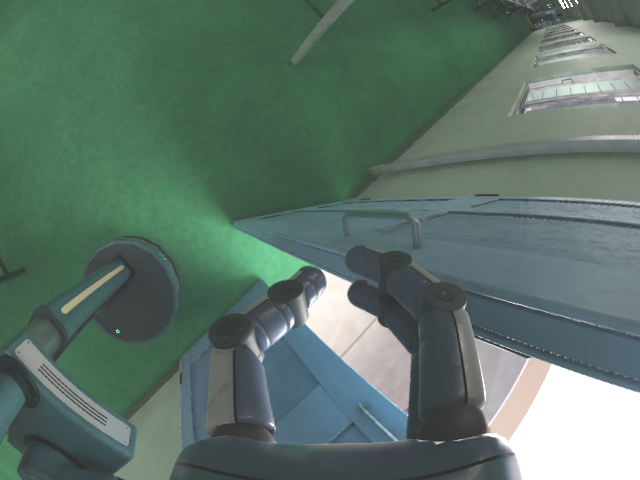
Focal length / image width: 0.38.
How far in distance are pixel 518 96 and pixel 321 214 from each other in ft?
6.13

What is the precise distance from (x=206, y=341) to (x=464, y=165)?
1.62m

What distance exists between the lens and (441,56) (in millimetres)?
2025

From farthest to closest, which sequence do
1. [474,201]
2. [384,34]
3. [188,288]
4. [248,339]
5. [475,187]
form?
1. [384,34]
2. [188,288]
3. [475,187]
4. [474,201]
5. [248,339]

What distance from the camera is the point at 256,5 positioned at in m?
1.15

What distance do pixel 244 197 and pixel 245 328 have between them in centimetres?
134.0

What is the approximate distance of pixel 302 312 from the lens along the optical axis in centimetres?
9.8

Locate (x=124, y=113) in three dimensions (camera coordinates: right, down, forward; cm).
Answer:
(-109.4, -70.8, 94.0)

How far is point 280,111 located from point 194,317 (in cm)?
133.5

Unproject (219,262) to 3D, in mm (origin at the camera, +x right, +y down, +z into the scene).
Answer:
(-564, 126, 1300)

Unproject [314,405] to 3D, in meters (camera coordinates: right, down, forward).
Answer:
(-0.014, 0.416, 0.523)

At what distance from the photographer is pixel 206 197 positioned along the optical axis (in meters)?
1.23

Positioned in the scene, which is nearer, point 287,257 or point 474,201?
point 474,201

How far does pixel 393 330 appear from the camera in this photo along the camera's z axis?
9.3cm

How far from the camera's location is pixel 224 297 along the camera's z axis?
1329 mm

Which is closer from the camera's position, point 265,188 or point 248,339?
point 248,339

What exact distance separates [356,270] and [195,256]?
1.33 meters

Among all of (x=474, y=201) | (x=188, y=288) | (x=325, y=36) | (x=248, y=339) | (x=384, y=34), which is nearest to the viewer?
(x=248, y=339)

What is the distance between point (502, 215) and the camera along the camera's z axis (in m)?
0.37

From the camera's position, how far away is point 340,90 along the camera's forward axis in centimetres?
152.0

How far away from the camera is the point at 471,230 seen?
1.038ft

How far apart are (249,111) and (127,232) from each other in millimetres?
976

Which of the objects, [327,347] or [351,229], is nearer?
[351,229]
